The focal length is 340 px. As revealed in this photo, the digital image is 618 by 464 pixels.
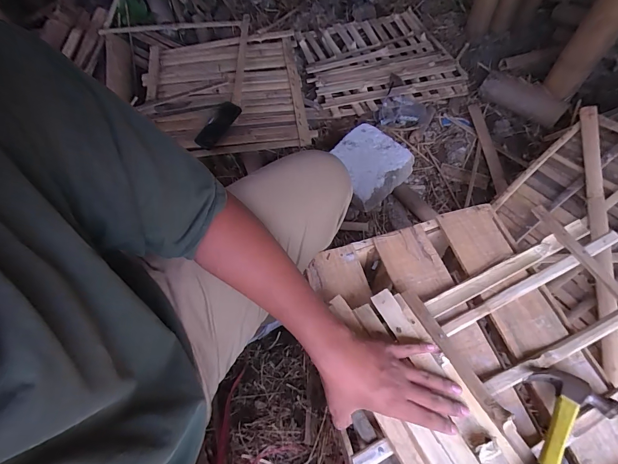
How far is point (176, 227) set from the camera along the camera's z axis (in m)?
0.37

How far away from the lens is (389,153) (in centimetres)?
90.7

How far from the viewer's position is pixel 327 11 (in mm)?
1326

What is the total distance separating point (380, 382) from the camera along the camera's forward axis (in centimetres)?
38.0

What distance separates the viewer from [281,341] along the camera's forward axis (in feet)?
2.60

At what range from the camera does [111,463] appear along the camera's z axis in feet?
0.82

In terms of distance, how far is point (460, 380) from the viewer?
0.43 m

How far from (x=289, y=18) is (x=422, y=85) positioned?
0.59 meters

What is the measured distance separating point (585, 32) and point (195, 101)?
110.6cm

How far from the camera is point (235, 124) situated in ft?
3.31

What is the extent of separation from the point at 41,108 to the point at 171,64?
39.69 inches

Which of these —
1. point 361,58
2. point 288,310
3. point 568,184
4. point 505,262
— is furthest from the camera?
point 361,58

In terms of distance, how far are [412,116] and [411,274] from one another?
729 millimetres

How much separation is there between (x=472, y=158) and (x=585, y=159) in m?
0.30

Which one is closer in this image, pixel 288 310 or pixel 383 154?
pixel 288 310

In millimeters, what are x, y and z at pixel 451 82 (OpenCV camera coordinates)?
(490, -513, 1164)

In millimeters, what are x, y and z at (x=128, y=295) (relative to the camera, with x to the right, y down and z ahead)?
(-170, 60, 318)

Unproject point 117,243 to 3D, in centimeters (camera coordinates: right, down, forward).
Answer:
(-19.2, 1.2, 33.9)

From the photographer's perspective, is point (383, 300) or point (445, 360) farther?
point (383, 300)

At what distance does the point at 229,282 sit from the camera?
41.4 cm

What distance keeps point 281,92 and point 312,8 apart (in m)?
0.54

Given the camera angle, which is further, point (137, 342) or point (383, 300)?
point (383, 300)

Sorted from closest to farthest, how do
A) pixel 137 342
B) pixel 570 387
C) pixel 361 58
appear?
1. pixel 137 342
2. pixel 570 387
3. pixel 361 58
